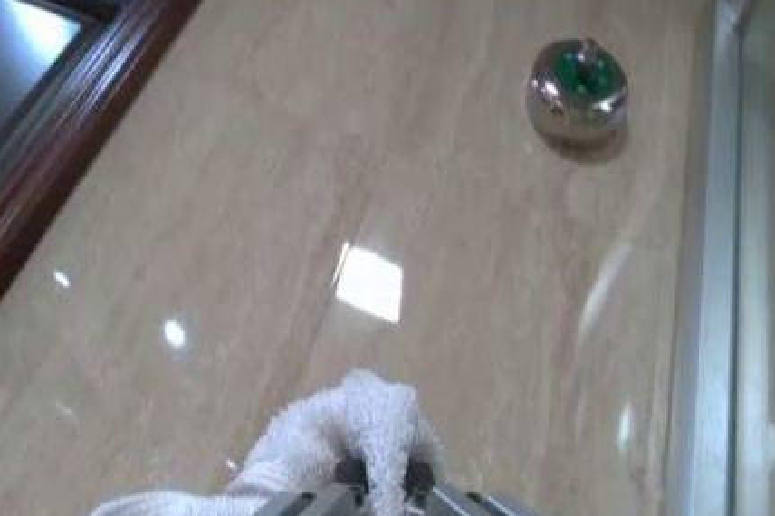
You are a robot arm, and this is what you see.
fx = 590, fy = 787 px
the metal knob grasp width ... 8.9 centimetres
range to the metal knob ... 53.4 centimetres
